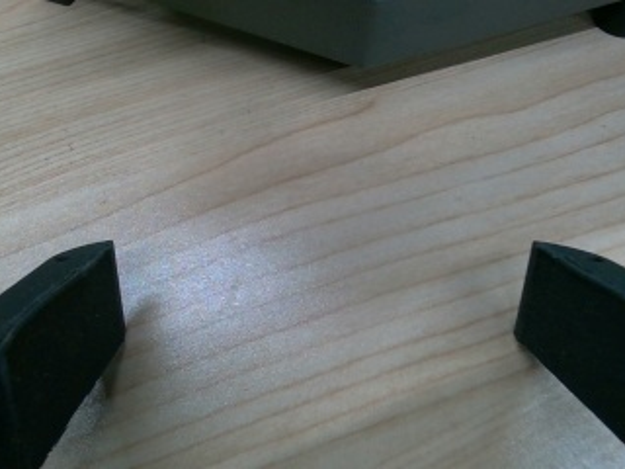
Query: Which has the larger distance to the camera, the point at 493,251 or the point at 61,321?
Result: The point at 493,251.
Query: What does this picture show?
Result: Two black gripper fingers reach in from the left and right over a light wooden surface, with part of a dark grey object at the top edge.
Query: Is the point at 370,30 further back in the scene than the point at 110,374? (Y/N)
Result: Y.
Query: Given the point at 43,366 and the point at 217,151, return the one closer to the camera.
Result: The point at 43,366.
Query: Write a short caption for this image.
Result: Open gripper above a pale wood surface
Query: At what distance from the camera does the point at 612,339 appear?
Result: Approximately 2.8 in.
